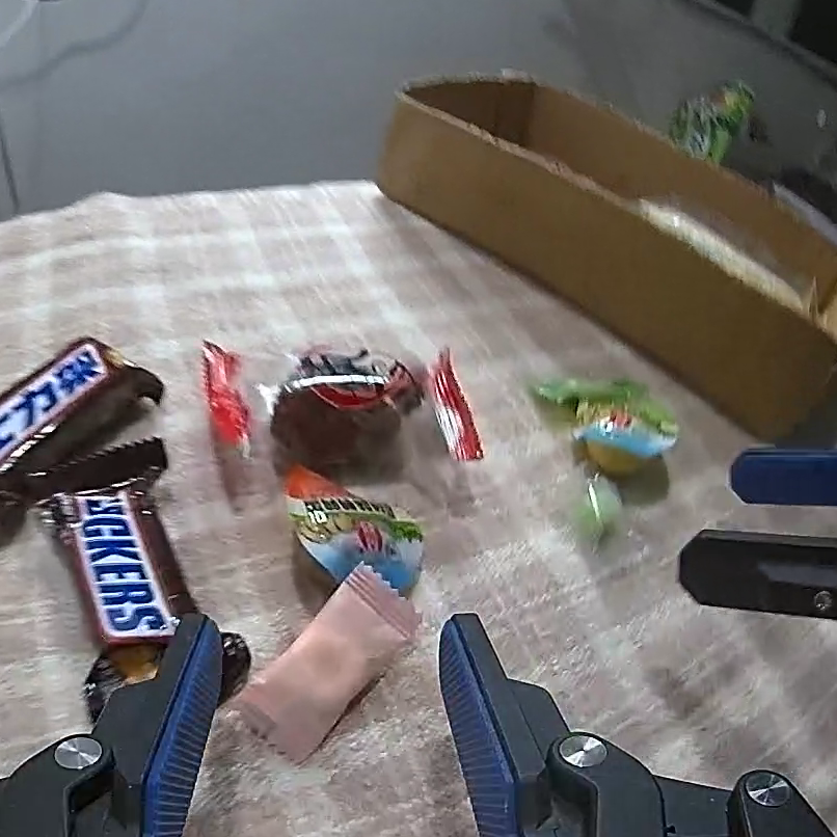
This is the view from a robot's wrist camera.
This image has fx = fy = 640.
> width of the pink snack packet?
2.0 centimeters
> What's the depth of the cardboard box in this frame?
25.1 centimeters
